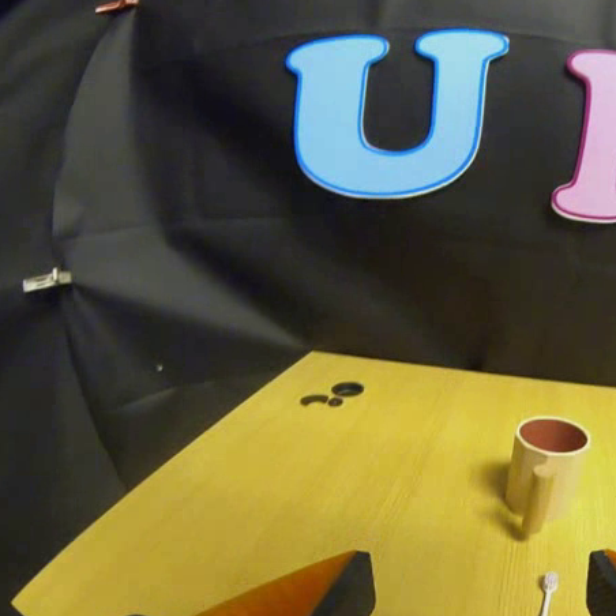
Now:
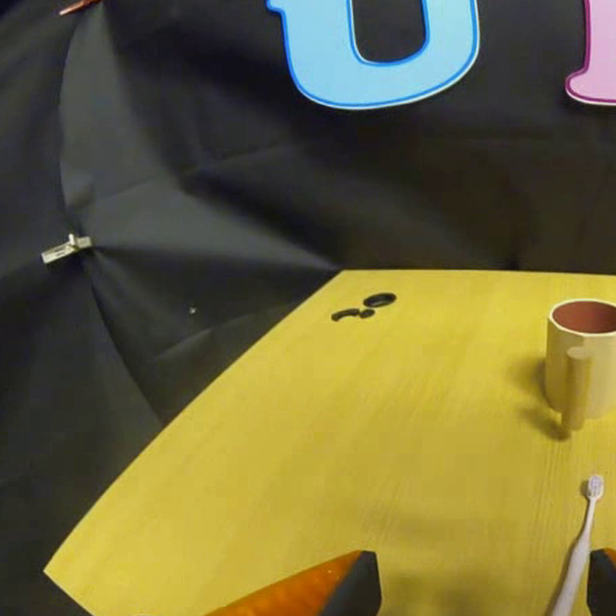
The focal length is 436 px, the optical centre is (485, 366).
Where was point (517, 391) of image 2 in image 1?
[479, 493]
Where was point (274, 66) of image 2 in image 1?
[280, 133]
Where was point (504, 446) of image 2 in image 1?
[468, 541]
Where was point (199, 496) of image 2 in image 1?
[171, 566]
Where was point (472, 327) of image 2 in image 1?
[435, 425]
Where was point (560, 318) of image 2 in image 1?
[526, 435]
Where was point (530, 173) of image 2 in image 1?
[505, 280]
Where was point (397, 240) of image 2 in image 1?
[368, 330]
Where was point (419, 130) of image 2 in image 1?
[406, 226]
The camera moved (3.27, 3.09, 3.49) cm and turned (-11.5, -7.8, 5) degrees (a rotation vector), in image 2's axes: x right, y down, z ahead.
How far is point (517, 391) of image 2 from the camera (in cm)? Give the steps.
In image 1: (479, 493)
Lens distortion: too large to triangulate
Depth ≈ 44.0 cm
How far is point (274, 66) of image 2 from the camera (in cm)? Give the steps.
In image 1: (280, 133)
Lens distortion: too large to triangulate
Depth ≈ 43.7 cm
